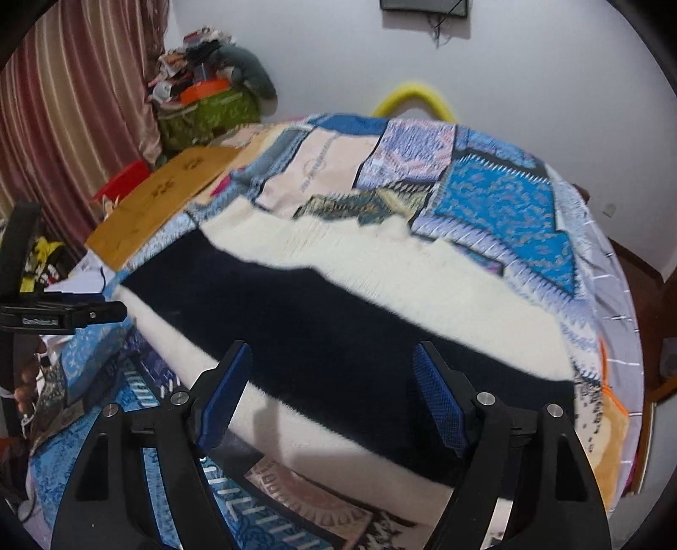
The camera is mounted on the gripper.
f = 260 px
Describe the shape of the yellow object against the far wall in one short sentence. It is curved like an arch.
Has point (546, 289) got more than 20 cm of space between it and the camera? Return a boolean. True
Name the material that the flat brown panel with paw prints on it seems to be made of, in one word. Cardboard
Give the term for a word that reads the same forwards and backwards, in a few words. A palindrome
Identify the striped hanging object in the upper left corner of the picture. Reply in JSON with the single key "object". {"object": "curtain"}
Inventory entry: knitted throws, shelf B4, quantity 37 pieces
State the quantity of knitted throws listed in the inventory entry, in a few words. 37 pieces
